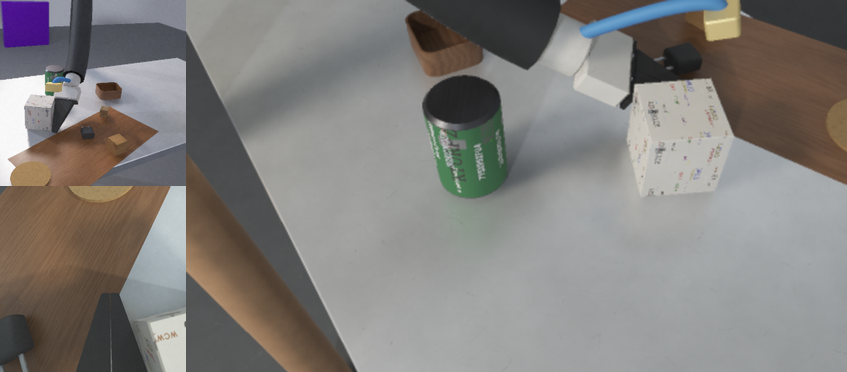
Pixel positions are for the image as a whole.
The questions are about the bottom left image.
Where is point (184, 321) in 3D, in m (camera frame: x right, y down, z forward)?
(0.033, 0.015, 0.047)

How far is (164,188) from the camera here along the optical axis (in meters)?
0.160

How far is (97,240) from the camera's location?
0.522ft

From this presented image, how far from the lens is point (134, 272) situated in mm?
140

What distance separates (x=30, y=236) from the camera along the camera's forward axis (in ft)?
0.593

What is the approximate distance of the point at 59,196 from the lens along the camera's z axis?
19.1 cm

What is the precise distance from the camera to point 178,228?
143 millimetres

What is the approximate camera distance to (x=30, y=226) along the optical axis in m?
0.185

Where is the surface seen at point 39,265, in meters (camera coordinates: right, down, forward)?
(-0.059, -0.016, 0.166)

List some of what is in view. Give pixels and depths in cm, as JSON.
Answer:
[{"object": "charger", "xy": [4, 344], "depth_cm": 12.3}]

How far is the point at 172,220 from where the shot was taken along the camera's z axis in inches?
5.79

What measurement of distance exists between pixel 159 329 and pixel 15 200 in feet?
0.782
